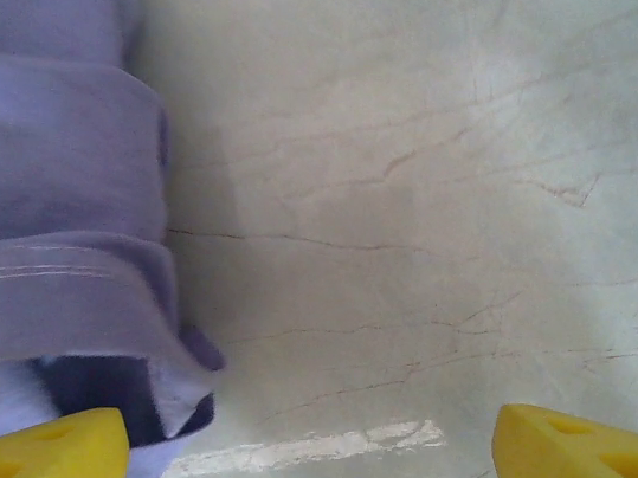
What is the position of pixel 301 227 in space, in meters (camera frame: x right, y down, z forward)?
(-0.006, -0.003, 0.147)

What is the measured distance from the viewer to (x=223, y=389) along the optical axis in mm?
152

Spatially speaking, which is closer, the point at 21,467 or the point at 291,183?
the point at 21,467

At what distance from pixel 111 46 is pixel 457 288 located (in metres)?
0.121

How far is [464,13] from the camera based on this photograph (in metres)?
0.139

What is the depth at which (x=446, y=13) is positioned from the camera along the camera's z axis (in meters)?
0.140

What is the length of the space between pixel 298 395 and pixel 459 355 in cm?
5.2

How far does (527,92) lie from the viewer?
139 mm

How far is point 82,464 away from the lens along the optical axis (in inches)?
2.96

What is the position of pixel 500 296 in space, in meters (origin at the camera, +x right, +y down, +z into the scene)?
(0.055, 0.017, 0.142)

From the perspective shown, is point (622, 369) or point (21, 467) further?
point (622, 369)

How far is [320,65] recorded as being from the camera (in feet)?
0.472

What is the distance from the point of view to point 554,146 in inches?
5.45

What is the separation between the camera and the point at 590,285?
0.139 metres

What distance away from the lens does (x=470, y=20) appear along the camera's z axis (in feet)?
0.457

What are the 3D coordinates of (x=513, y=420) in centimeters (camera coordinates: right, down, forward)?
(3.6, 3.4, 8.6)

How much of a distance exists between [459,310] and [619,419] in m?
0.057

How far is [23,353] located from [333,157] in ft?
0.325

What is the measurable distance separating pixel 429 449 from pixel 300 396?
4.4 centimetres

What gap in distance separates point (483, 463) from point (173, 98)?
5.97 inches
